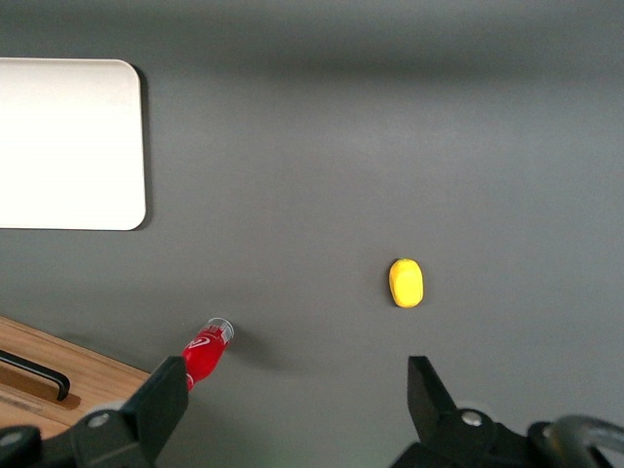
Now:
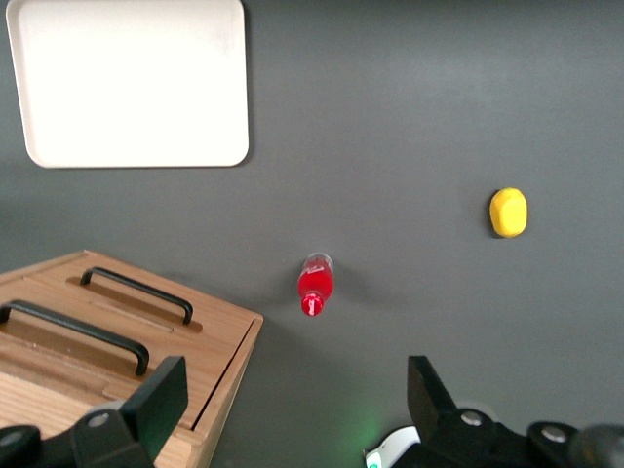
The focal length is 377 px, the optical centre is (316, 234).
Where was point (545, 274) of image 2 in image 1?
[448, 342]
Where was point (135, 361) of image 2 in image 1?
out of view
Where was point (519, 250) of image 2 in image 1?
[416, 319]
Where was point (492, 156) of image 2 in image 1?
[392, 225]
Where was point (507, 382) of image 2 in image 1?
hidden
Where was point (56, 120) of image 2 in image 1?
out of view
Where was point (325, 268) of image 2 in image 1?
[212, 340]
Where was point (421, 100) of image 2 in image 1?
[319, 170]
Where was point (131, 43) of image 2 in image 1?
[26, 105]
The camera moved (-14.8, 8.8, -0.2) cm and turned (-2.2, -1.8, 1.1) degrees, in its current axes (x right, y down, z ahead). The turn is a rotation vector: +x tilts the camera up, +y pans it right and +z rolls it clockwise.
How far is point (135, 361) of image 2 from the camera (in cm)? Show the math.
Same point in image 1: out of view, so can't triangulate
Estimated depth ~ 41.8 cm
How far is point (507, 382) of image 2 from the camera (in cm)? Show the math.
Same point in image 1: hidden, so can't triangulate
Estimated depth ~ 69.2 cm
